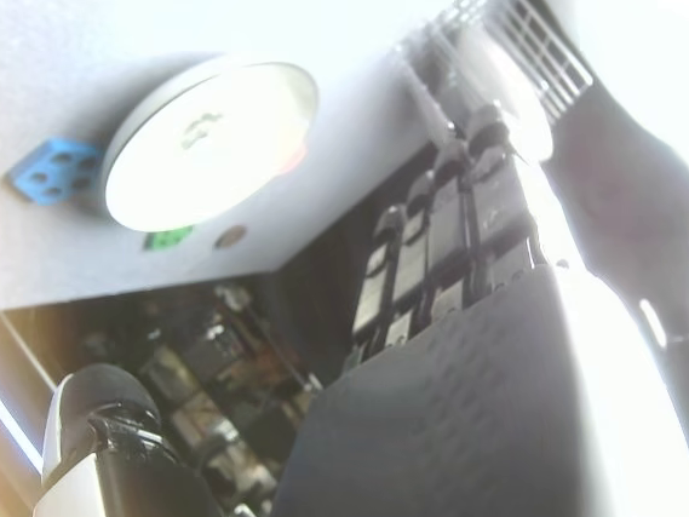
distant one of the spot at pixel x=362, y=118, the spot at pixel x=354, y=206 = the spot at pixel x=354, y=206
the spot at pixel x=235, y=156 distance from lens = 375 mm
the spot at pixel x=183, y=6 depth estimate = 226 mm
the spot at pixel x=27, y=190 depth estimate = 262 mm
